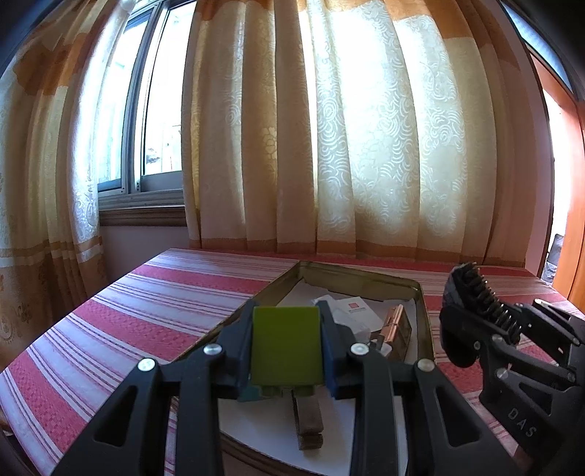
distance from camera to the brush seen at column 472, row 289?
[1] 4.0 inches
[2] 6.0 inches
[1] 4.0 inches
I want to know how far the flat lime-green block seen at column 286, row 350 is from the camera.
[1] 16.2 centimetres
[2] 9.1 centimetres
[2] 9.1 centimetres
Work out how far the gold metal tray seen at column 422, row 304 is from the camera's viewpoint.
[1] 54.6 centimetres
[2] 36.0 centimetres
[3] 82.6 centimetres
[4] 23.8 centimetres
[4] 23.8 centimetres
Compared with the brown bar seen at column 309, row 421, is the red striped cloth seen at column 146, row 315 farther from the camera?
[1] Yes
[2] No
[1] Yes
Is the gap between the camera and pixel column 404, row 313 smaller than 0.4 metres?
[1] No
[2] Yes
[2] Yes
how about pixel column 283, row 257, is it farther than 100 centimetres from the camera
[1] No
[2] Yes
[1] No
